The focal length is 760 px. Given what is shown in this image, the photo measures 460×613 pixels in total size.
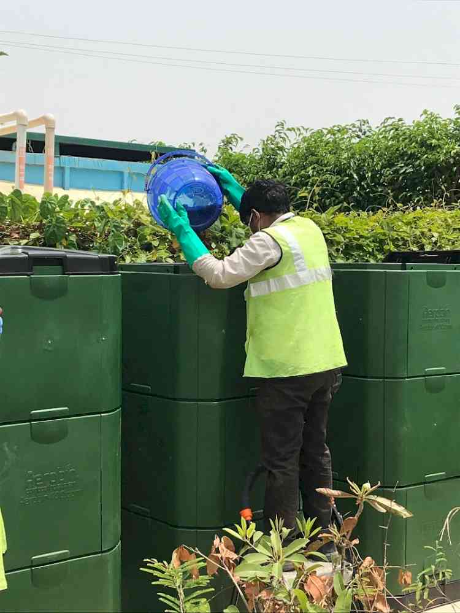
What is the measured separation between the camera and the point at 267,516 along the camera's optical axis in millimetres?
2961

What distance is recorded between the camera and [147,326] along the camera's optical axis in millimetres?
3039

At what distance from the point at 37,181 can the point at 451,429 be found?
50.6ft

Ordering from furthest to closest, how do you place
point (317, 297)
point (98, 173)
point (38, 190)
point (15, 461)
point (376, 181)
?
point (98, 173) → point (38, 190) → point (376, 181) → point (317, 297) → point (15, 461)

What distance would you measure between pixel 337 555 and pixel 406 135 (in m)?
8.29

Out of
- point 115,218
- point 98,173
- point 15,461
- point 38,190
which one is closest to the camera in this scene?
point 15,461

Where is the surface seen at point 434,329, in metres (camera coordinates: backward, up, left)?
(-3.21, -0.10, -0.87)

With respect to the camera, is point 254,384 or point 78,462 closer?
point 78,462

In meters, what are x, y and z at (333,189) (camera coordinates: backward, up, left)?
(-10.03, 1.55, -1.37)

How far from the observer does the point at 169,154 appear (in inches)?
131

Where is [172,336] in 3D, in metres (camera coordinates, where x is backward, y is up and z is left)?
(-2.94, -0.12, 0.22)

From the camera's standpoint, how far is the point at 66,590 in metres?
2.43

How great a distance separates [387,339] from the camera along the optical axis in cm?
315

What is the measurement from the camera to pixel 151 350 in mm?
3029

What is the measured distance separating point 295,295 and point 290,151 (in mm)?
8428

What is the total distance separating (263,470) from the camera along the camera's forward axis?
9.70 ft

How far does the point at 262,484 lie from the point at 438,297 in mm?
1077

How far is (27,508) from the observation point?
235cm

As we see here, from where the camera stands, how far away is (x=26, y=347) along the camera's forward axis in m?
2.32

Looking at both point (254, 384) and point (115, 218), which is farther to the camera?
point (115, 218)

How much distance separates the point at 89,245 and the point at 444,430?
184 centimetres

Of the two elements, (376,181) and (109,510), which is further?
(376,181)

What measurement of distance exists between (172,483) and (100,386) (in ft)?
2.39
